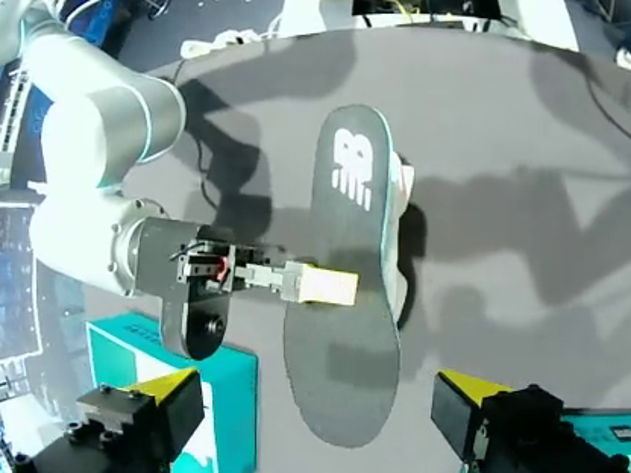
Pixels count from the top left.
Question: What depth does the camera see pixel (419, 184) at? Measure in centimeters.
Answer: It's 45.3 cm away.

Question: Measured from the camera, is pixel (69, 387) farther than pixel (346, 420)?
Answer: Yes.

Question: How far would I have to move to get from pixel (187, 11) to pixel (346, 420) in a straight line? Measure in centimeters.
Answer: Looks like 237.0 cm.

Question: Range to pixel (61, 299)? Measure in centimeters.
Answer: Approximately 255.9 cm.

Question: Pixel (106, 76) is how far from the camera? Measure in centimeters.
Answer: Around 29.5 cm.

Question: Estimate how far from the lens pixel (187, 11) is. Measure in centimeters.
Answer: It's 164.4 cm away.

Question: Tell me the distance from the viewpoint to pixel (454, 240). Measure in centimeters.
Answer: Somewhere near 43.3 cm.

